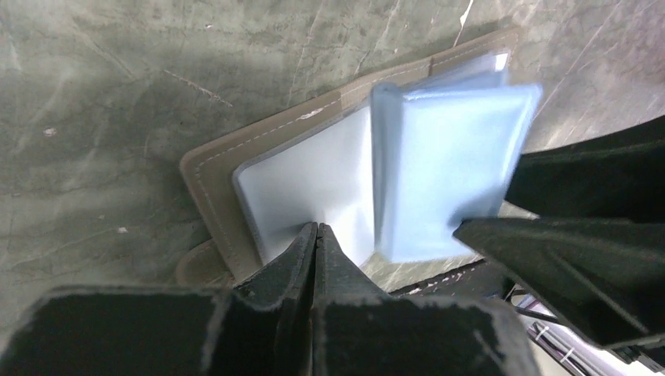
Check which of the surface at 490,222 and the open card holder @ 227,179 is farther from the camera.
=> I think the surface at 490,222.
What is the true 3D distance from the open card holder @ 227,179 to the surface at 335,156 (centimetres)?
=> About 4.5 centimetres apart.
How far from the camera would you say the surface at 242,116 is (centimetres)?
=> It's roughly 10.9 centimetres from the lens.
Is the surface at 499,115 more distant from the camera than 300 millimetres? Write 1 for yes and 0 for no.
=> 0
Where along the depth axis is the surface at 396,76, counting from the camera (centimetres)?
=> 13.7 centimetres.
